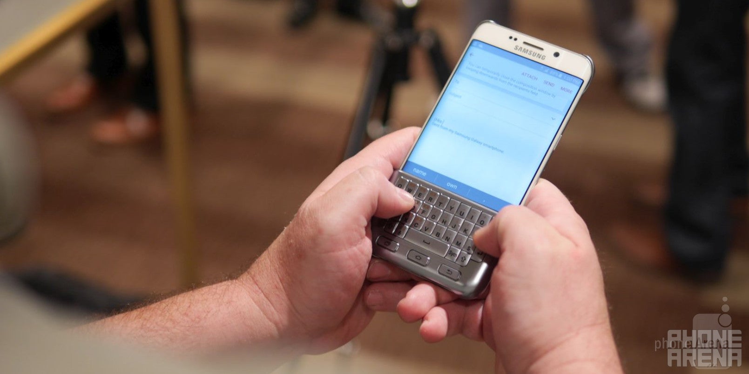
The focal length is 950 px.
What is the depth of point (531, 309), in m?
0.496
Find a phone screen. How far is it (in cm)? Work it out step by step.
Pixel: (493, 126)
Opposite edges: (442, 186), (549, 56)
Size in the image = √((549 - 442)² + (186 - 56)²) = 168 px
Real size ≈ 10.0 cm
Distance = focal length · real size / size in the image = 950 · 10.0 / 168 = 56.5 cm
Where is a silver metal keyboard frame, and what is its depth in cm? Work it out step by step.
Pixel: (431, 270)
Opposite edges: (376, 219), (485, 288)
Size in the image = √((485 - 376)² + (288 - 219)²) = 129 px
Real size ≈ 7.2 cm
Distance = focal length · real size / size in the image = 950 · 7.2 / 129 = 53.0 cm
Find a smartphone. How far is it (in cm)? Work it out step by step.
Pixel: (479, 153)
Opposite edges: (414, 272), (542, 41)
Size in the image = √((542 - 414)² + (272 - 41)²) = 264 px
Real size ≈ 15.5 cm
Distance = focal length · real size / size in the image = 950 · 15.5 / 264 = 55.8 cm
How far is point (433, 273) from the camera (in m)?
0.535
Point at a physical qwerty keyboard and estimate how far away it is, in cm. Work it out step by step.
Pixel: (436, 225)
Opposite edges: (386, 221), (473, 234)
Size in the image = √((473 - 386)² + (234 - 221)²) = 88 px
Real size ≈ 5.1 cm
Distance = focal length · real size / size in the image = 950 · 5.1 / 88 = 55.1 cm
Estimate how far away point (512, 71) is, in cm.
56.9
